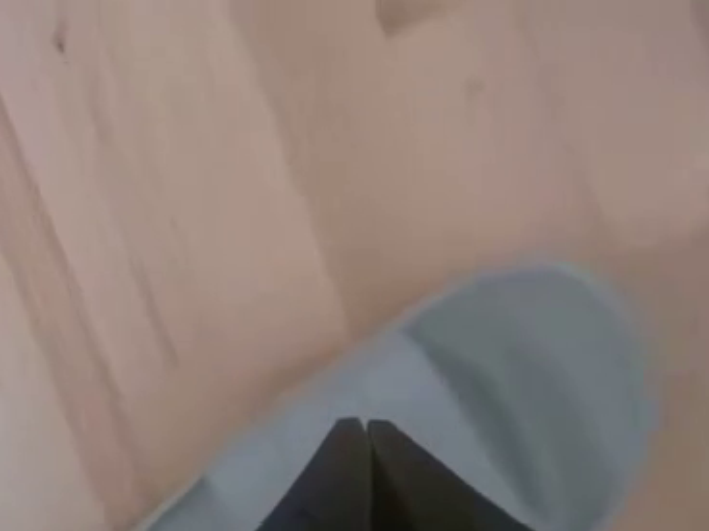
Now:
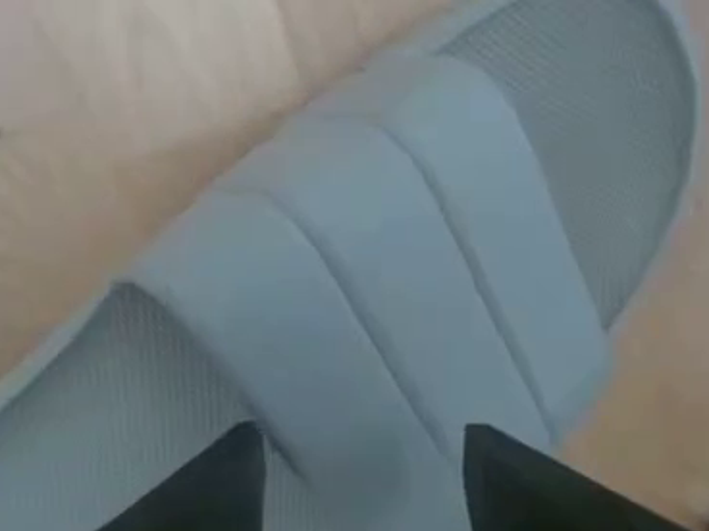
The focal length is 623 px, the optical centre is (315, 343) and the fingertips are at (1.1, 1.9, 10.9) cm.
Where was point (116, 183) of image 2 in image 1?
[238, 390]
